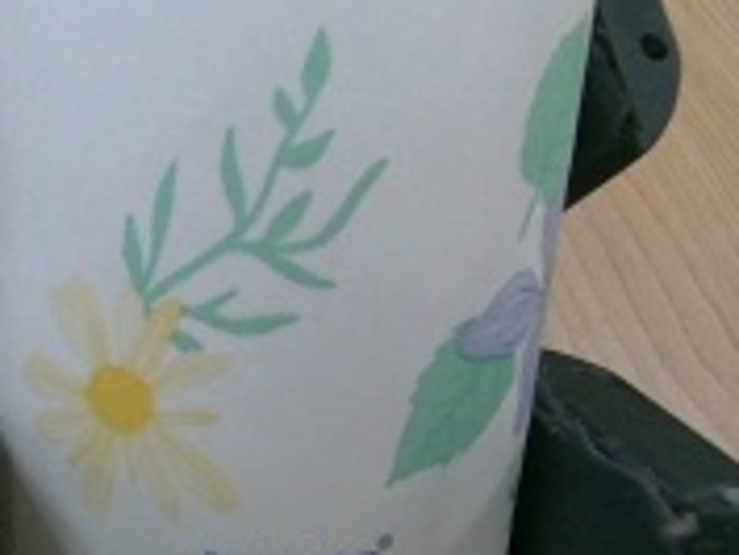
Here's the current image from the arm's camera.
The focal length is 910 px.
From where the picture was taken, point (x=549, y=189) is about 7.9 cm away.
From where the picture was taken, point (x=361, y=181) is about 6.7 cm away.
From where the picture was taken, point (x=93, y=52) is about 6.2 cm away.
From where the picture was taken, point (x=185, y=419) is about 7.1 cm away.
